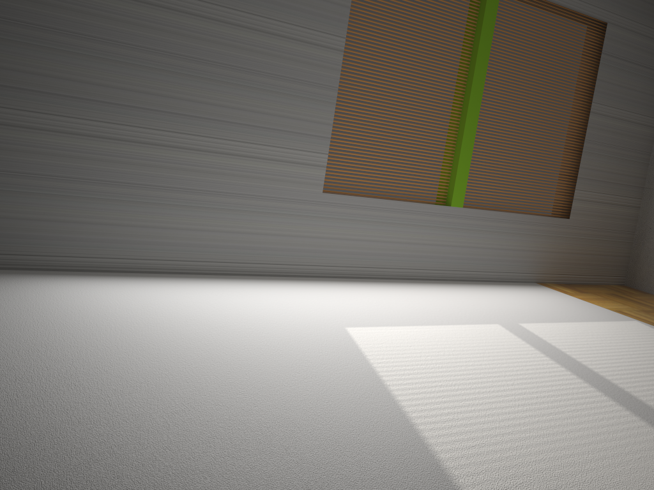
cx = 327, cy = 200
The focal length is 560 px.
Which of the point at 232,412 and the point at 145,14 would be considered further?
the point at 145,14

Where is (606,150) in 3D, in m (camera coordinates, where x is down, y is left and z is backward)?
(-0.50, -2.83, -5.72)

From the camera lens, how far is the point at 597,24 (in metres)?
5.71

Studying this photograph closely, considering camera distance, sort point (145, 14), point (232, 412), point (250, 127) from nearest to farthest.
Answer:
point (232, 412) → point (145, 14) → point (250, 127)

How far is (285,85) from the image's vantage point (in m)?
4.03

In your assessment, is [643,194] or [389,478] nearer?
[389,478]

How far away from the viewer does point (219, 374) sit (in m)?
2.40

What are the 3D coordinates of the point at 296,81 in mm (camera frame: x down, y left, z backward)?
(-850, 223, -4066)

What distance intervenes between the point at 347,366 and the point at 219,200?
170 centimetres

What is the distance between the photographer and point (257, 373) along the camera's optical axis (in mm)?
2466

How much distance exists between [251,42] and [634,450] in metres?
3.16

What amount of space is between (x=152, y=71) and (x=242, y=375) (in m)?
2.11

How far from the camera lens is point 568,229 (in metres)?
5.65

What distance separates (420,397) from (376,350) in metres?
0.53

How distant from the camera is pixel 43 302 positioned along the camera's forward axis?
2.94 metres

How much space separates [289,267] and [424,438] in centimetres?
229

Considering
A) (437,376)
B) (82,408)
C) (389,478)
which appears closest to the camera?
(389,478)

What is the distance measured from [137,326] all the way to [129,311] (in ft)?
0.77

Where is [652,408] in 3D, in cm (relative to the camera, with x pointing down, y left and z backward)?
(102, -159, -276)

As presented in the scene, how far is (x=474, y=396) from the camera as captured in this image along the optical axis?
2.57 m

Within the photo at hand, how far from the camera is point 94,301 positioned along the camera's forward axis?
307 cm

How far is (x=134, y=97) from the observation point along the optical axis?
358cm

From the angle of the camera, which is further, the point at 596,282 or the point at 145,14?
the point at 596,282
